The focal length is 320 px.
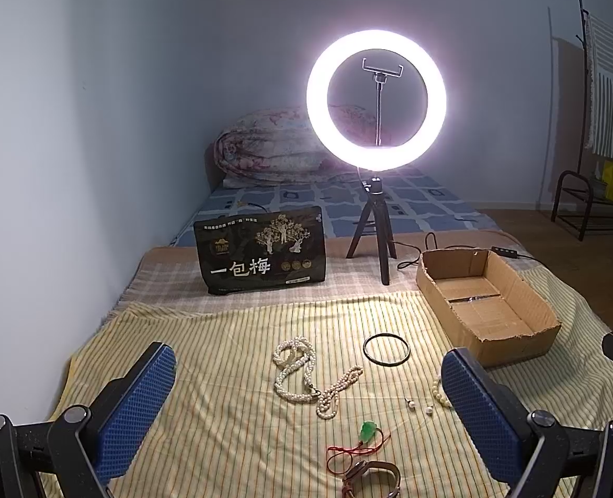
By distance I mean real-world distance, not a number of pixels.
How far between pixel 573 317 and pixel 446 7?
1840 millimetres

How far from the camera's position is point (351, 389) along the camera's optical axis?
386 millimetres

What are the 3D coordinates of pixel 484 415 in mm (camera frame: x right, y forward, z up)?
(51, 73, -47)

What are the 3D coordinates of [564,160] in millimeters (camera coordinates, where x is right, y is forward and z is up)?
(1934, 1784, 678)

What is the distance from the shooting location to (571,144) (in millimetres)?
1720

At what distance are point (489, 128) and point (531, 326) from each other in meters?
1.769

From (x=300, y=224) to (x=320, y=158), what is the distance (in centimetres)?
80.8

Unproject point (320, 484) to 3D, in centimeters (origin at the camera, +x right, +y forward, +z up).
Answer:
(1.5, 26.9, -24.3)

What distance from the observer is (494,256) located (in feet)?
1.842

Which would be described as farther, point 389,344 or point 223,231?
point 223,231

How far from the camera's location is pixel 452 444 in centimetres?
29.2

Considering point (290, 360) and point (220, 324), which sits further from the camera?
point (220, 324)

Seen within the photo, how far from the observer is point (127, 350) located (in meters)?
0.439

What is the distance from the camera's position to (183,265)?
27.58 inches

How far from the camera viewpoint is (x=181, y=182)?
0.993 metres

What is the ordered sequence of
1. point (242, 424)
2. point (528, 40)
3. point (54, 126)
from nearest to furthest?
point (242, 424), point (54, 126), point (528, 40)

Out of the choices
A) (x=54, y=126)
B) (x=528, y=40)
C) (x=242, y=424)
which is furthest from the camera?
(x=528, y=40)

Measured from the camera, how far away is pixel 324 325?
1.660ft

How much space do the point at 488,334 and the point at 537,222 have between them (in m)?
1.838

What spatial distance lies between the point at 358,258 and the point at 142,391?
647mm

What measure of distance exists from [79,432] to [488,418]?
109mm

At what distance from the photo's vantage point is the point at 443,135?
1758mm

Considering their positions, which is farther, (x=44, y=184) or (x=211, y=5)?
(x=211, y=5)
